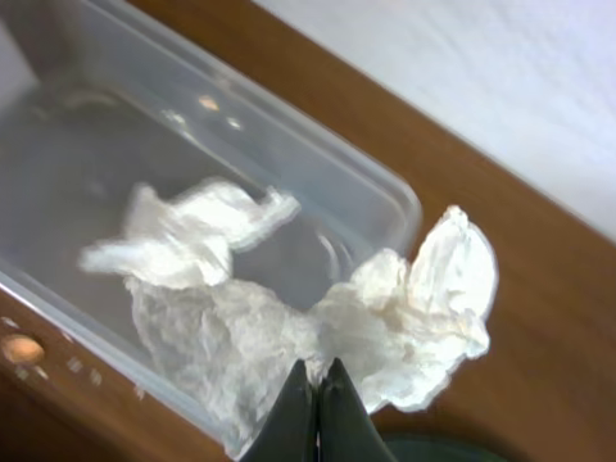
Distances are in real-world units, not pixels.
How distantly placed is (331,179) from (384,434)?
19.9 centimetres

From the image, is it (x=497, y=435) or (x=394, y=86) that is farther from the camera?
(x=394, y=86)

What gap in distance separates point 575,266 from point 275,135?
33.2 centimetres

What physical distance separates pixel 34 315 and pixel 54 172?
0.375 feet

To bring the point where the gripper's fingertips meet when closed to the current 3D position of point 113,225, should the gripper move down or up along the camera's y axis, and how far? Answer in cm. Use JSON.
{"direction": "up", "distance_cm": 3.9}

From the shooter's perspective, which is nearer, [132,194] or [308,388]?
[308,388]

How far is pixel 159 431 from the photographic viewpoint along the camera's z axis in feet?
0.94

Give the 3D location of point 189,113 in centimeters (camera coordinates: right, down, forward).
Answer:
(-10.3, -10.2, 36.5)

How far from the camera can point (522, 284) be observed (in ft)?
1.28

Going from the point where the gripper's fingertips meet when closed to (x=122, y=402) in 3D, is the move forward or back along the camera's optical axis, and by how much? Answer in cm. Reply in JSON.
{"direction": "forward", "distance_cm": 19.5}

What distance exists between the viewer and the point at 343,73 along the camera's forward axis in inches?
17.86

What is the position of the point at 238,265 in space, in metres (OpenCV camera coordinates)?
(-0.056, 0.028, 0.341)

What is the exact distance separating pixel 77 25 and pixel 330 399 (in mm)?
383

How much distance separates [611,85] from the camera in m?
0.33

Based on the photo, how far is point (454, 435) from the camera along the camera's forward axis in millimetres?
324

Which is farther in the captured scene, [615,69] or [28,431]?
[615,69]

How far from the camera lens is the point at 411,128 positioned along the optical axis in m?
0.44

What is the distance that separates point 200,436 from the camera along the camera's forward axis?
0.29 meters

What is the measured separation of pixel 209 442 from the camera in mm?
291

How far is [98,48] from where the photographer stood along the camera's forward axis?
358 mm

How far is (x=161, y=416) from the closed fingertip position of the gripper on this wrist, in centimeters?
24.2

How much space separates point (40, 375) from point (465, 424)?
31.7cm

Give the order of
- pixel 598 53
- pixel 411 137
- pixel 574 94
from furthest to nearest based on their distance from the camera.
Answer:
pixel 411 137
pixel 574 94
pixel 598 53

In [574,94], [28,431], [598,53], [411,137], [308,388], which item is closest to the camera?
[308,388]

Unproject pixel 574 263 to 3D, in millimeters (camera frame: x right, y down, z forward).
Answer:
(273, 34, 414)

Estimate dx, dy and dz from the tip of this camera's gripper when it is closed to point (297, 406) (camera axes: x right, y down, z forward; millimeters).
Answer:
(-4, -5, -25)

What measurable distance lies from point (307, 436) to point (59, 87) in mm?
401
